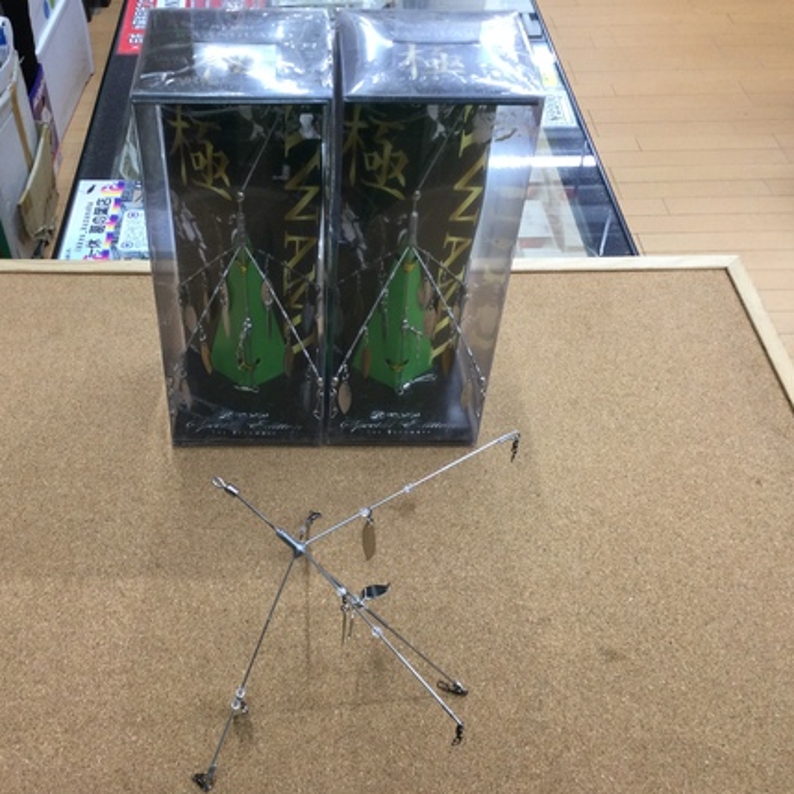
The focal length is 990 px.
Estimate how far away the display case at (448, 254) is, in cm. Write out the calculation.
Edge pixels: (439, 10), (426, 445)
Actual size ≈ 24.2 cm
Size in pixels = √((439 − 426)² + (445 − 10)²) = 435 px
Depth = focal length × actual size ÷ size in pixels = 990 × 24.2 ÷ 435 = 55.1 cm
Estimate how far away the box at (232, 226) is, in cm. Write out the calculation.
Edge pixels: (232, 10), (232, 444)
Actual size ≈ 24.1 cm
Size in pixels = 444 − 10 = 434 px
Depth = focal length × actual size ÷ size in pixels = 990 × 24.1 ÷ 434 = 55.0 cm
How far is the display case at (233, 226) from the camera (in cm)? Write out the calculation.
Edge pixels: (230, 10), (230, 444)
Actual size ≈ 24.1 cm
Size in pixels = 444 − 10 = 434 px
Depth = focal length × actual size ÷ size in pixels = 990 × 24.1 ÷ 434 = 55.0 cm
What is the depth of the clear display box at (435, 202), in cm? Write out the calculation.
Edge pixels: (440, 10), (429, 443)
Actual size ≈ 24.1 cm
Size in pixels = √((440 − 429)² + (443 − 10)²) = 433 px
Depth = focal length × actual size ÷ size in pixels = 990 × 24.1 ÷ 433 = 55.1 cm
